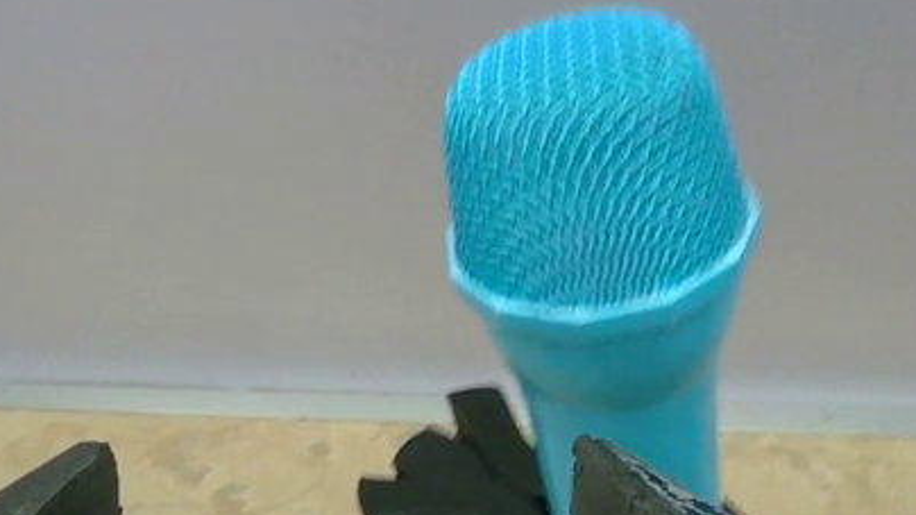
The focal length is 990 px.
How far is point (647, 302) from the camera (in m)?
0.14
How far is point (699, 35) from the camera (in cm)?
44.9
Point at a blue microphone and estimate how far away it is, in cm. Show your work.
Location: (606, 214)
Edge pixels: (489, 333), (755, 234)
Size in the image = √((755 − 489)² + (333 − 234)²) = 284 px
Physical size ≈ 4.3 cm
Depth = focal length × physical size / size in the image = 990 × 4.3 / 284 = 15.0 cm
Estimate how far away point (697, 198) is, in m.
0.14
